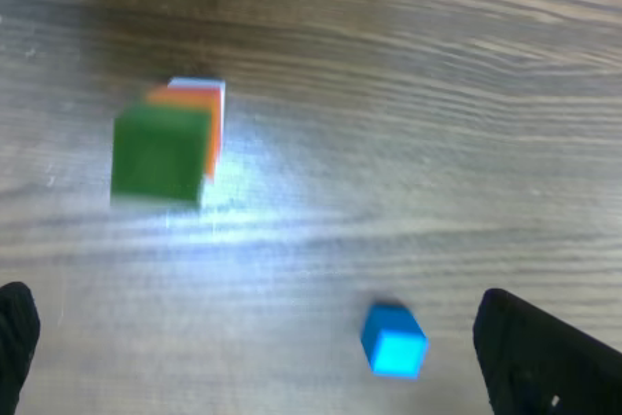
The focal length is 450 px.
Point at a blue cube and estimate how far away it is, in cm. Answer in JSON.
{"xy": [393, 338], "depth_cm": 24.1}
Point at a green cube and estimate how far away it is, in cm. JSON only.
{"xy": [157, 158], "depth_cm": 12.5}
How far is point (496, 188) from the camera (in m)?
0.246
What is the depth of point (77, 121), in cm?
22.3
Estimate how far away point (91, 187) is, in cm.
23.3
